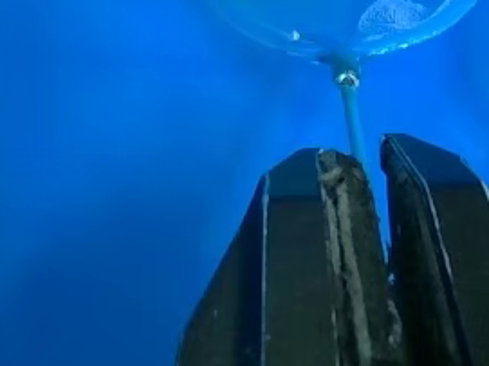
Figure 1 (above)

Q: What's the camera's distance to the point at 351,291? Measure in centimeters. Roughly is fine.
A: 7
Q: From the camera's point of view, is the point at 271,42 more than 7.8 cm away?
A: Yes
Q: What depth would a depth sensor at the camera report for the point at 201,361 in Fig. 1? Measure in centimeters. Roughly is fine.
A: 6
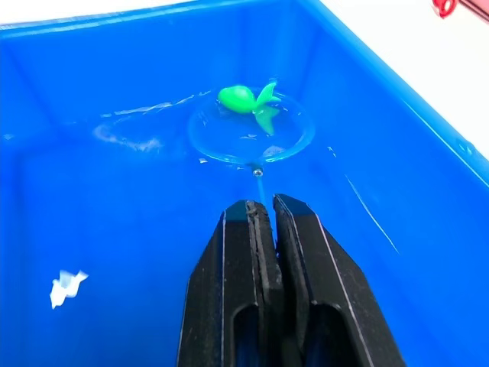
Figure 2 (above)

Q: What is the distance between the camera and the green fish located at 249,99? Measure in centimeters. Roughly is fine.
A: 20
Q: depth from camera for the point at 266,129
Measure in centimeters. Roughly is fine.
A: 19
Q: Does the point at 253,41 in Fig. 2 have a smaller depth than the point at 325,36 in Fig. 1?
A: No
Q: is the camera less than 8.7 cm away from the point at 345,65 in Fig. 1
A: No
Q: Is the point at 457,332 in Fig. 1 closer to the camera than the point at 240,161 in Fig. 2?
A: Yes
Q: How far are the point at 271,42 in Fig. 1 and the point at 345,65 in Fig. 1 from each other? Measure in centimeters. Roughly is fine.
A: 2
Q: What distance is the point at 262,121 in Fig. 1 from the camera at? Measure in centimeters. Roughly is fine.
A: 17
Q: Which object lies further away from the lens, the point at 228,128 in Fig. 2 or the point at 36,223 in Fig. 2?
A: point at 228,128 in Fig. 2
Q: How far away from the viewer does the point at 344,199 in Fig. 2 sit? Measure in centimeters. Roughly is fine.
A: 18
